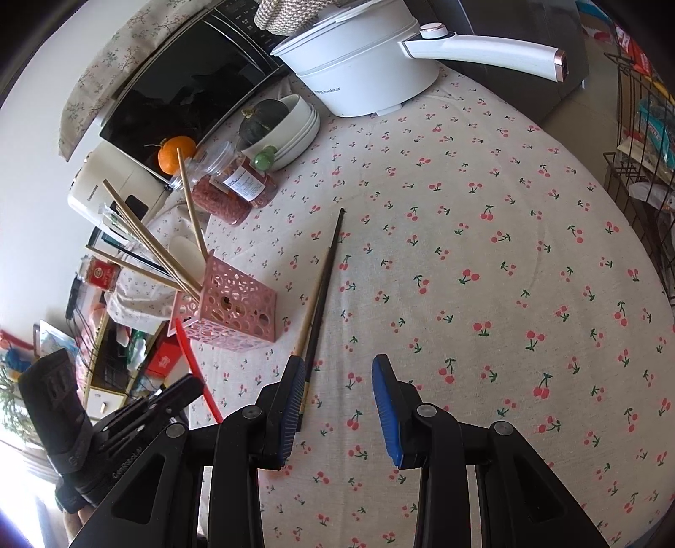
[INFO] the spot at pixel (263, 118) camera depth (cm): 34
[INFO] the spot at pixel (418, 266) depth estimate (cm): 22
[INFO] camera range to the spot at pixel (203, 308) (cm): 21
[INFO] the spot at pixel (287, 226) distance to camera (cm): 34
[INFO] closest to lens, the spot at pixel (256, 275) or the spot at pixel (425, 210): spot at pixel (425, 210)
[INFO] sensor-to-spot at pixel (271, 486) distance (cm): 21
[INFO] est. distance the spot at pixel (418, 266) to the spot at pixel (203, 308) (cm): 20
